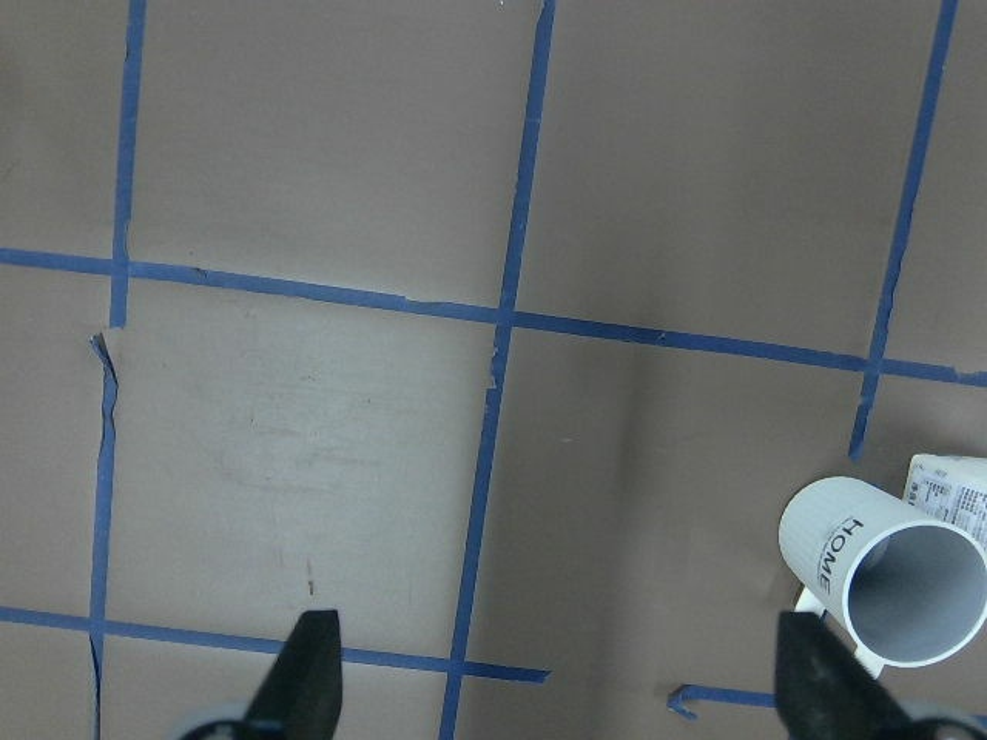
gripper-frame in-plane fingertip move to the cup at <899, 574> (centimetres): 24.0 to the right, 10.3 down
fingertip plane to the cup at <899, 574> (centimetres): 28.4
